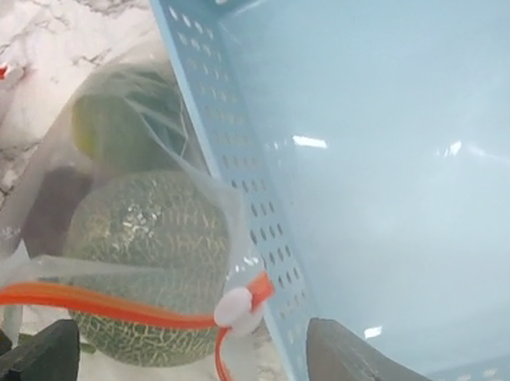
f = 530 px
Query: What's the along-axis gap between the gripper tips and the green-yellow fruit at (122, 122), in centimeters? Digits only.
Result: 15.4
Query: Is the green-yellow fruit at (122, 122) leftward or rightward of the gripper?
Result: left
